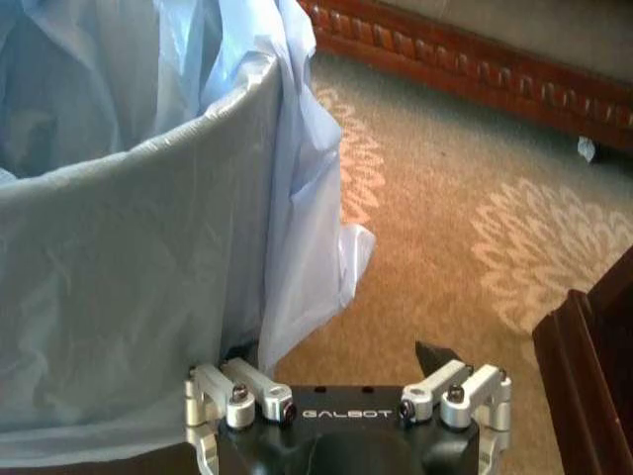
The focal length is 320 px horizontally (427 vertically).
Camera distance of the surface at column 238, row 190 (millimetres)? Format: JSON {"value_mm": 127}
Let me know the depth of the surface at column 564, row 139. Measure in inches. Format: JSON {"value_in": 30}
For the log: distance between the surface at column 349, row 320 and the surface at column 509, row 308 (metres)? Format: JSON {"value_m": 0.24}
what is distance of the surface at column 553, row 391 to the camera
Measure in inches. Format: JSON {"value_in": 15}
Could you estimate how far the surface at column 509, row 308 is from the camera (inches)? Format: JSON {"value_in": 18}
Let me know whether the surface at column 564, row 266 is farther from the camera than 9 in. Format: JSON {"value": true}
